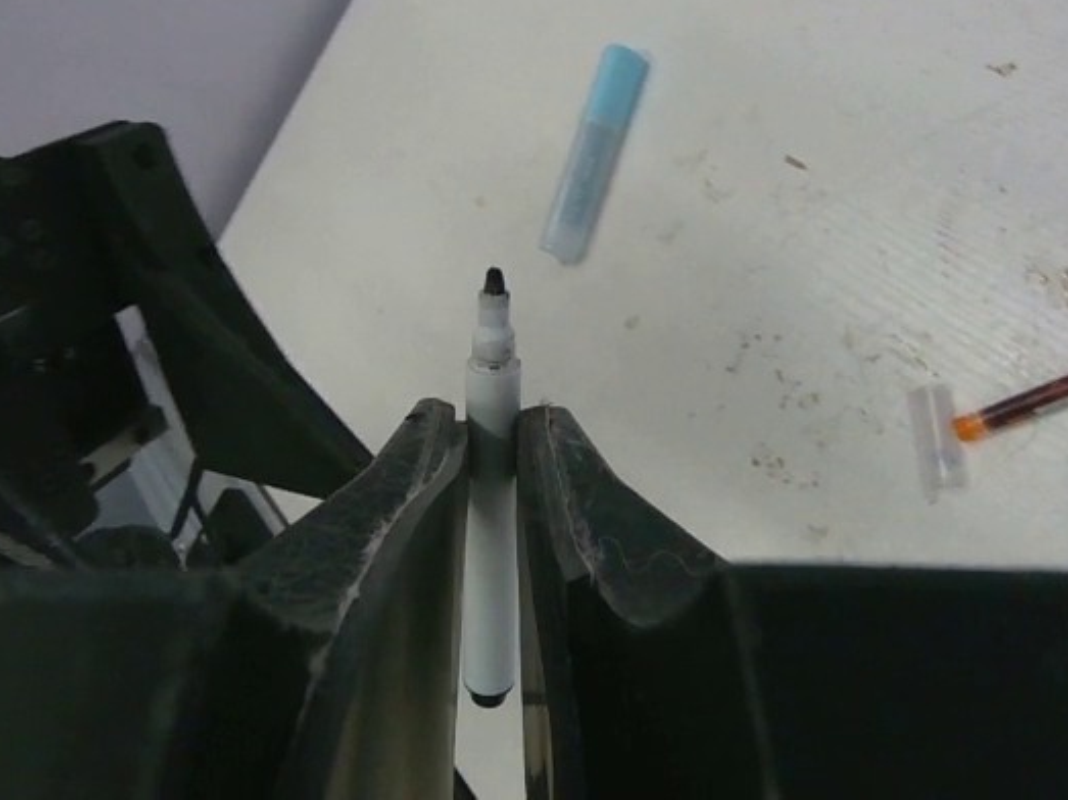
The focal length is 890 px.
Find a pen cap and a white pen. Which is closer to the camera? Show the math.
Pen cap: pixel (940, 454), depth: about 34.3 cm
White pen: pixel (495, 370), depth: about 14.3 cm
Compare the depths: 14.3 < 34.3
Answer: white pen
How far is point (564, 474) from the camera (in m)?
0.11
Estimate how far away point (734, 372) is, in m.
0.41
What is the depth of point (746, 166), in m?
0.43
